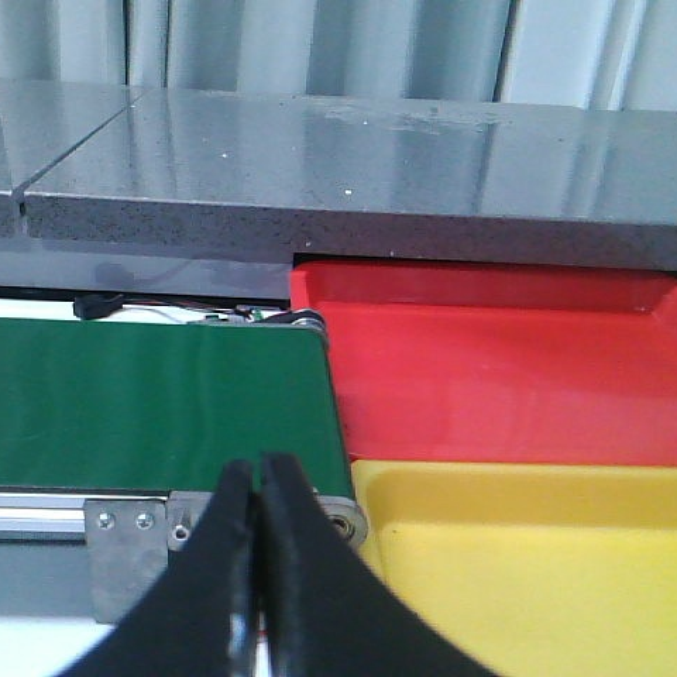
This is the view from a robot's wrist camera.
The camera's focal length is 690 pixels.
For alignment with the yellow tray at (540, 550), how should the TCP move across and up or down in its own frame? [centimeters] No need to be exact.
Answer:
right: 14 centimeters, then down: 16 centimeters
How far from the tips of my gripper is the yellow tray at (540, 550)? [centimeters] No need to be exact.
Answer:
around 29 centimeters
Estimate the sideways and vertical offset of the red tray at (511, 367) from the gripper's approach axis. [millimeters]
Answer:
right: 183 millimeters, then down: 138 millimeters
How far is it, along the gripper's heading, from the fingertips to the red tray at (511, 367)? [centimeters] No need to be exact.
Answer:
around 37 centimeters
